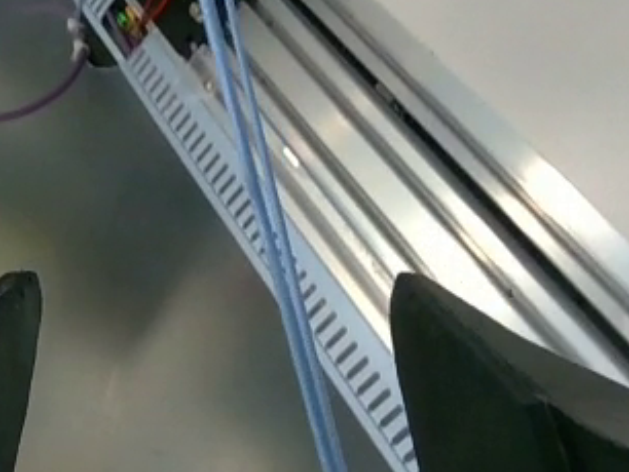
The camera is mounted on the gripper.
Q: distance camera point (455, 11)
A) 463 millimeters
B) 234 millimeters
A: A) 463 millimeters
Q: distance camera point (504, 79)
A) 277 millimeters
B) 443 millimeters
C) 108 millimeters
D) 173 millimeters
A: B) 443 millimeters
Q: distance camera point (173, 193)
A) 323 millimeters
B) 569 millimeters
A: B) 569 millimeters
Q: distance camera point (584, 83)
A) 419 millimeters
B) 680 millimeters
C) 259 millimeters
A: A) 419 millimeters
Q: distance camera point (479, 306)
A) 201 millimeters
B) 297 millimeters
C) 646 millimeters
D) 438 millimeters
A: D) 438 millimeters
